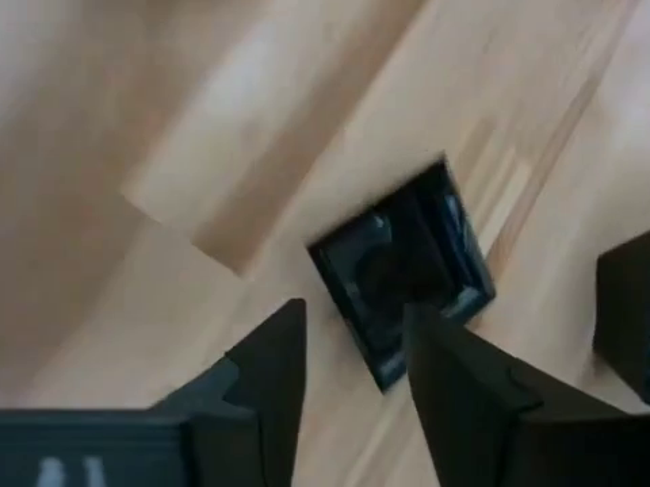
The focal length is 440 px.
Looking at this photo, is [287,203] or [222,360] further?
[287,203]

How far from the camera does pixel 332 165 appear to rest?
0.510 feet

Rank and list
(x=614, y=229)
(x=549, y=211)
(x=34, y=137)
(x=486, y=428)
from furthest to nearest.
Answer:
(x=614, y=229), (x=549, y=211), (x=34, y=137), (x=486, y=428)

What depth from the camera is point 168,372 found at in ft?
0.446

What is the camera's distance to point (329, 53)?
151 millimetres

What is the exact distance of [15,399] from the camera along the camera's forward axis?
11.8 centimetres

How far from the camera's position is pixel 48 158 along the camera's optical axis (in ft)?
0.381

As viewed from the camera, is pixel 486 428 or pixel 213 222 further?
pixel 213 222

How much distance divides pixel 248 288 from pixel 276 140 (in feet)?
0.164

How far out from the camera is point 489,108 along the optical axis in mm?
187

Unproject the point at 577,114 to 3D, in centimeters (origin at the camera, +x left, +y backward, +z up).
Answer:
(-12.4, -21.4, 6.3)

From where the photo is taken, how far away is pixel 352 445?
0.562 ft

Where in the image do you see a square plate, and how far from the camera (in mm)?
(405, 275), 162 mm

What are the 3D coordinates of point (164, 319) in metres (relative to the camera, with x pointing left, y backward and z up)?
(0.049, -0.134, -0.024)

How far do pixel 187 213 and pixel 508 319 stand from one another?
15.4 centimetres

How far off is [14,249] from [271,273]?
0.073 meters

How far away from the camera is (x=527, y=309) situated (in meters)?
0.211
